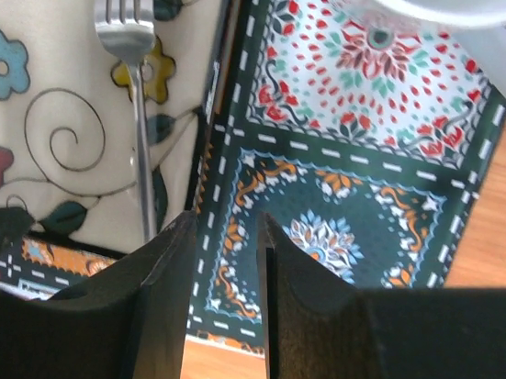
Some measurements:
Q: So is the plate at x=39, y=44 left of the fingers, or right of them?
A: left
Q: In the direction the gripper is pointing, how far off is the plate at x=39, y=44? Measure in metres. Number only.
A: 0.094
